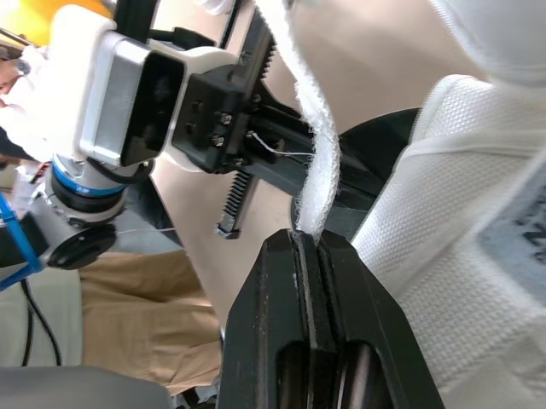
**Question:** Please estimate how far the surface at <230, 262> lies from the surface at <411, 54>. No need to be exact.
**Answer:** 19 centimeters

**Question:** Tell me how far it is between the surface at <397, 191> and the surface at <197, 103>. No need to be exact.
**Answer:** 9 centimeters

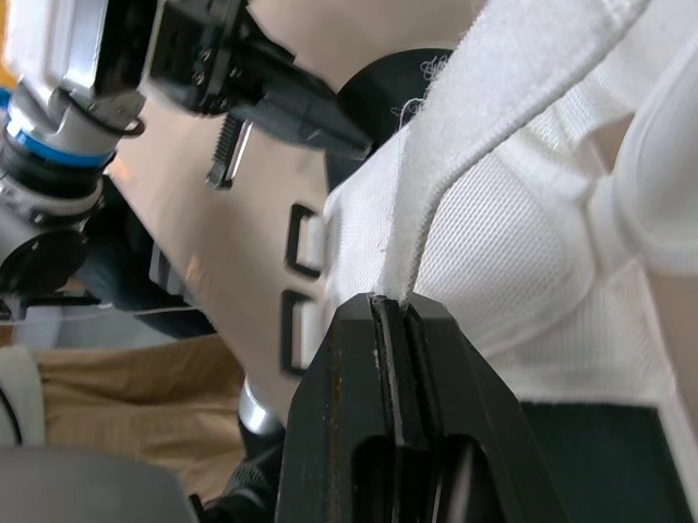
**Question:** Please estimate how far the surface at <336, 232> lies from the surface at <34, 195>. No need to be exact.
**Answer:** 20 centimeters

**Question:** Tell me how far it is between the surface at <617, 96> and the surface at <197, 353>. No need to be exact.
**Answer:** 90 centimeters

